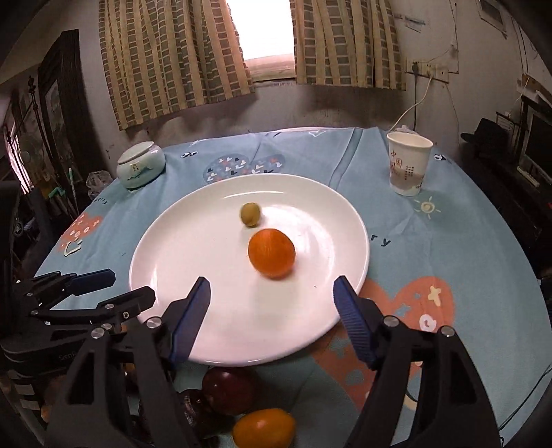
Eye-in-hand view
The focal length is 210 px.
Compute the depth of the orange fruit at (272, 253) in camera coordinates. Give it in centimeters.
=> 18.2 centimeters
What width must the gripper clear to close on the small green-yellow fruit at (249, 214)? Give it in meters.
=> 0.025 meters
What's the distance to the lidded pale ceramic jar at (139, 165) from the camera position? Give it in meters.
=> 0.410 meters
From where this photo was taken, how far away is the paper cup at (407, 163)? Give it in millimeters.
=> 240 millimeters
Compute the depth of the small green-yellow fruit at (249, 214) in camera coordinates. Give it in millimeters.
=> 249 millimeters
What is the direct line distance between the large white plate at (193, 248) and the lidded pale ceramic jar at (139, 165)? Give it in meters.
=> 0.316 meters
